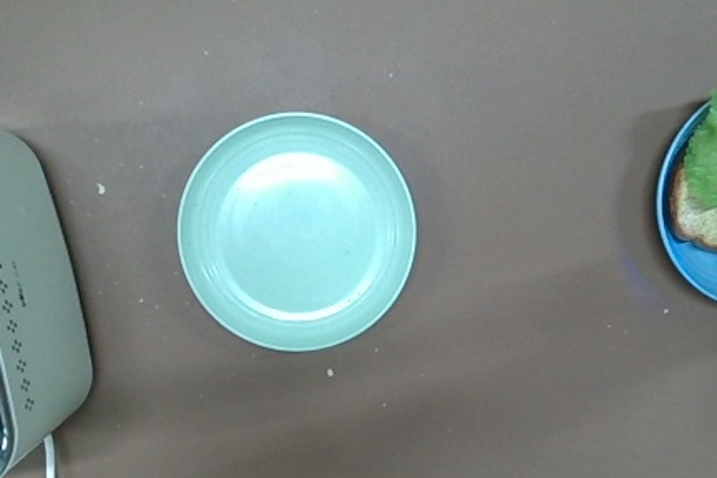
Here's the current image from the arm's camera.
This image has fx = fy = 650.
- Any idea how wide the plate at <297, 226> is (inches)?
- 7.8 inches
